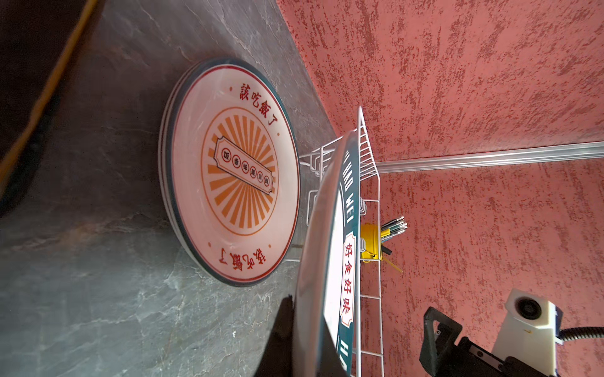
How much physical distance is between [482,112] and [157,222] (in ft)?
2.30

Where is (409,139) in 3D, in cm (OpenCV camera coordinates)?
(34.7, -14.3, 66.9)

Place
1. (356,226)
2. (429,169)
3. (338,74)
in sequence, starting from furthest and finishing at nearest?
1. (429,169)
2. (338,74)
3. (356,226)

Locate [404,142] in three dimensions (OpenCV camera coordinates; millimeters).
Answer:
(342, -136, 693)

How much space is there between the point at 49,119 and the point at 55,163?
20mm

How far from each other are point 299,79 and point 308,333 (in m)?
0.41

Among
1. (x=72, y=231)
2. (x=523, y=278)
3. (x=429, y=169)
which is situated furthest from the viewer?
(x=429, y=169)

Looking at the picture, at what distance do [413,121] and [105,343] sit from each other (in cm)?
68.0

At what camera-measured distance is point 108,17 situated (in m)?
0.13

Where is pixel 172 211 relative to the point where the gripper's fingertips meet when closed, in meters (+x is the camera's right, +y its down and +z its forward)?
(-0.077, -0.037, 0.036)

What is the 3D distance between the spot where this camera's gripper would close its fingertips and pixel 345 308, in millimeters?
123

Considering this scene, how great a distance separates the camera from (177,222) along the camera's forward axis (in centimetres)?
13.2

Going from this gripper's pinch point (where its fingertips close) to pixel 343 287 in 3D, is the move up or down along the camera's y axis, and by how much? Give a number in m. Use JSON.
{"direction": "down", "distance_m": 0.038}

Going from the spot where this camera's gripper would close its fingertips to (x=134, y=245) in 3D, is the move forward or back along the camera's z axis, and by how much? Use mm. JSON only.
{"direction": "forward", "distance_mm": 43}

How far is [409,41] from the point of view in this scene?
0.39 m

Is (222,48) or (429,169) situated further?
(429,169)

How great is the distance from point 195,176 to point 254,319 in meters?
0.18

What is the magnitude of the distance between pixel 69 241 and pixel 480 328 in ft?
2.87

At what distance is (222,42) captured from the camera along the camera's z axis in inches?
8.66

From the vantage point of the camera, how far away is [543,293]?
1.886 feet

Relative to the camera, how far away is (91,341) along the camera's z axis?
11.7 cm

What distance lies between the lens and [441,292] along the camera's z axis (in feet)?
2.18

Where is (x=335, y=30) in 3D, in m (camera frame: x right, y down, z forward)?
(0.065, -0.265, 0.383)

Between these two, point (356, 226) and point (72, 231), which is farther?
point (356, 226)

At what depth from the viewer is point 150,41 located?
0.15 m

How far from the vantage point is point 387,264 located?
0.75 metres

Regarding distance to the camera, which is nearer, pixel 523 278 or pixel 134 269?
pixel 134 269
